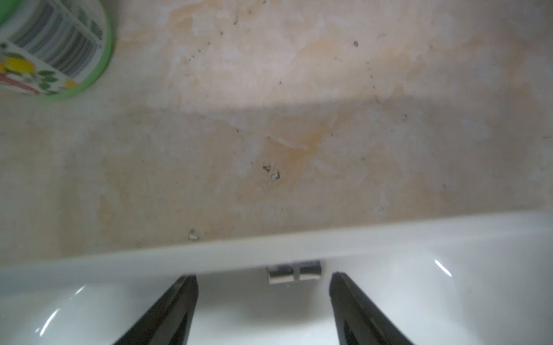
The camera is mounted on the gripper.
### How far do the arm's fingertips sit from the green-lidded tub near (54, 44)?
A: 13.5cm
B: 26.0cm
A: 13.5cm

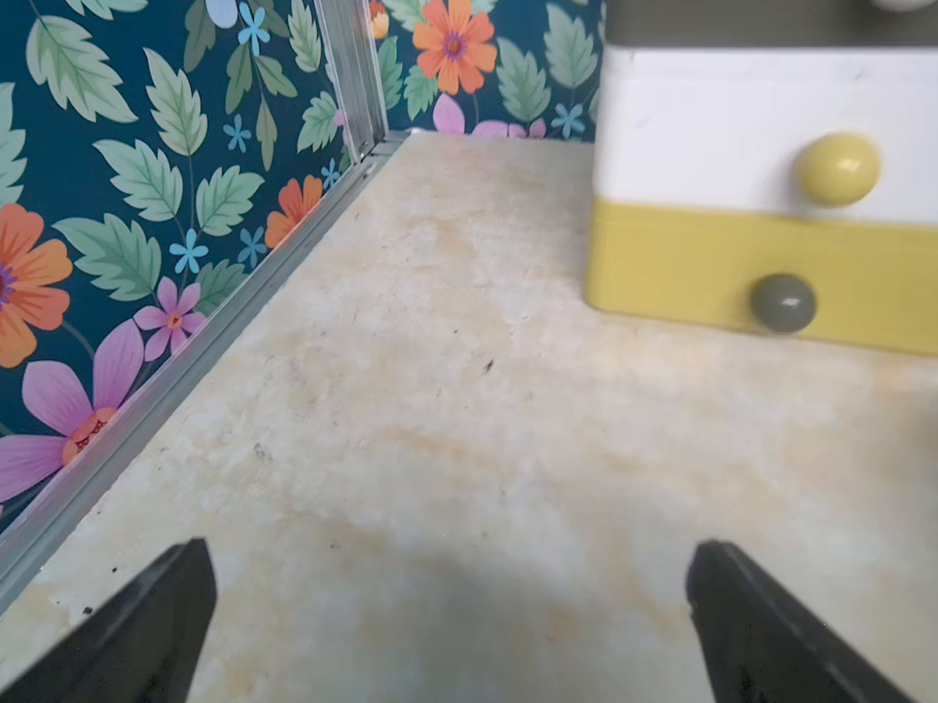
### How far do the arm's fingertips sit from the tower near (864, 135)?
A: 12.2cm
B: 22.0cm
B: 22.0cm

